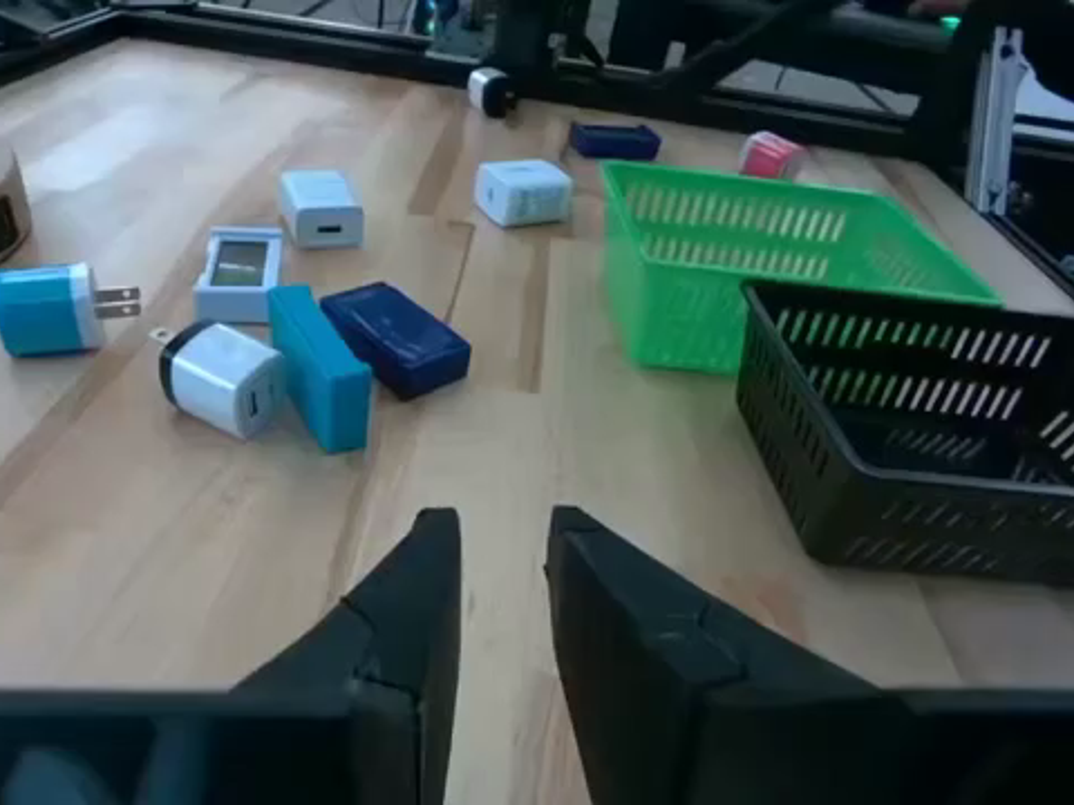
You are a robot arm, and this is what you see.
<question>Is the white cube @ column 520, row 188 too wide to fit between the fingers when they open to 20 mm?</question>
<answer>yep</answer>
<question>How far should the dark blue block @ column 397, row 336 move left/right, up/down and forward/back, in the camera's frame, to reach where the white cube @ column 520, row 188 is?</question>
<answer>62 mm right, 95 mm up, 117 mm forward</answer>
